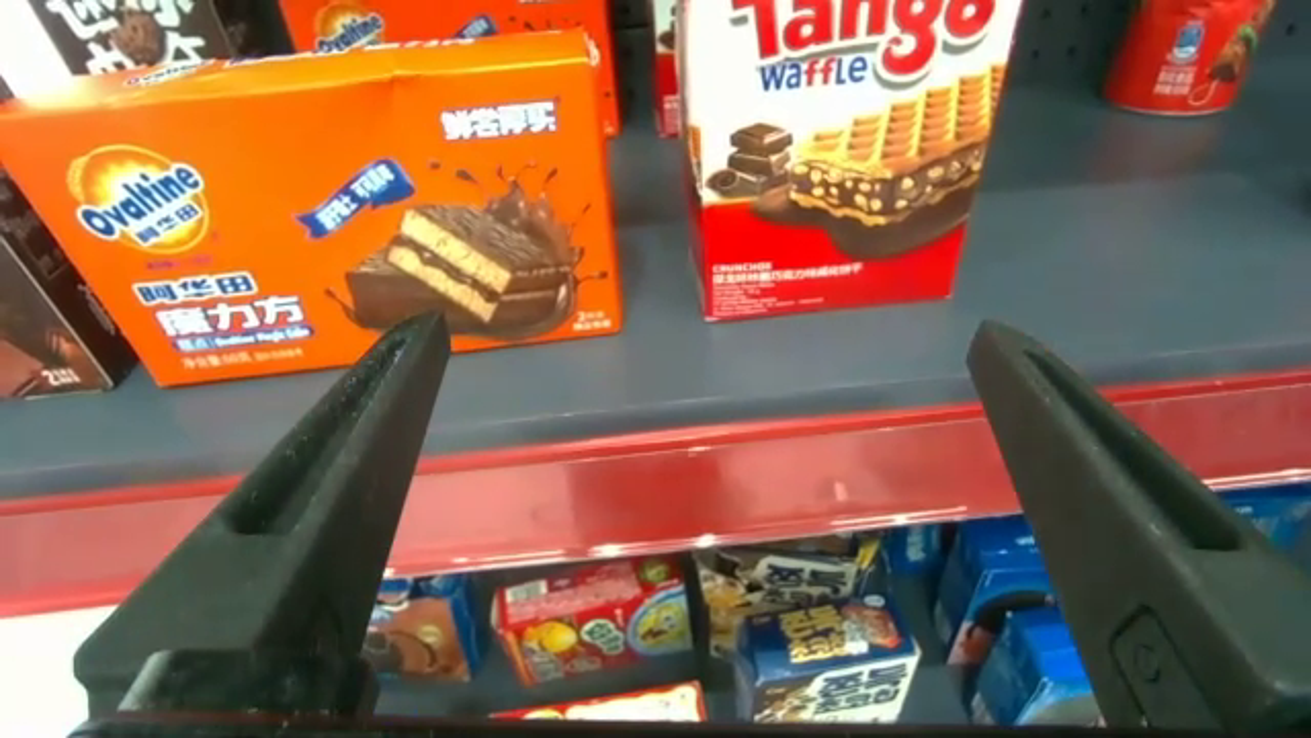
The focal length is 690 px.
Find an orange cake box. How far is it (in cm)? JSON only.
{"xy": [289, 201], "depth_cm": 21.0}
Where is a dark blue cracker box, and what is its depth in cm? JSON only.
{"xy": [826, 657], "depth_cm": 41.0}
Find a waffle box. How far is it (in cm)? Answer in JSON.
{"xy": [844, 89], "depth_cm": 20.7}
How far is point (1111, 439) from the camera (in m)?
0.096
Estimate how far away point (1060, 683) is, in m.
0.421
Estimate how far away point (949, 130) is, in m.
0.220
